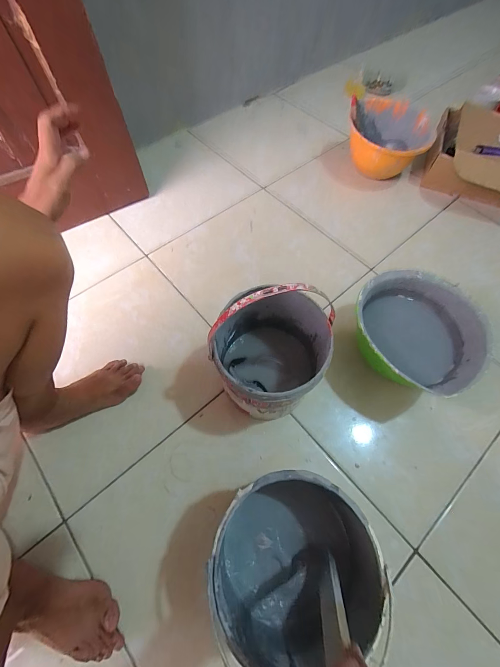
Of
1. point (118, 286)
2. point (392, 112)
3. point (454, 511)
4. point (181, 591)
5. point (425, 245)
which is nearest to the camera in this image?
point (181, 591)

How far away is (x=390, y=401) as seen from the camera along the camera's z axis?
552 mm

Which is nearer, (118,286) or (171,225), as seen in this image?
(118,286)

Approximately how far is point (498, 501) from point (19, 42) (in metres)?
1.13

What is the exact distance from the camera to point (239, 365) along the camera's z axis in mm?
532

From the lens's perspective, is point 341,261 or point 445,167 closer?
point 341,261

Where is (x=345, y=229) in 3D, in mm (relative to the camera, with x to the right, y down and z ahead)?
(261, -285, 776)

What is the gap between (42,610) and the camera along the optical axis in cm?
37.5

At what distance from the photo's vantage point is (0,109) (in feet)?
1.71

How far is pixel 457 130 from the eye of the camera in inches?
35.77

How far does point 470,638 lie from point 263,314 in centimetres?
56.4

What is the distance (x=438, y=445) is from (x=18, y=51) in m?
1.02

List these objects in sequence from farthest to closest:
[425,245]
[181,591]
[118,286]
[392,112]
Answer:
1. [392,112]
2. [425,245]
3. [118,286]
4. [181,591]

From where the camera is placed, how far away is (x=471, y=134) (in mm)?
888

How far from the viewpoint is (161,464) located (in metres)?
0.50

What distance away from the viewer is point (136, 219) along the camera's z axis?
0.79m

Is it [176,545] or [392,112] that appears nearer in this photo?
[176,545]

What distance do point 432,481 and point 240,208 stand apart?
0.78m

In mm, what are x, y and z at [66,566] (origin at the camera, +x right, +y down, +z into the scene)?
(-286, 362, 440)

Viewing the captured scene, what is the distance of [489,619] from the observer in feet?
1.36

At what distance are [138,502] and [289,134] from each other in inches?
48.17

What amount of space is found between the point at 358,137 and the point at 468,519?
909 millimetres

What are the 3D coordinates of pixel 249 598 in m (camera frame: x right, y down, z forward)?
(-0.001, 0.346, 0.370)
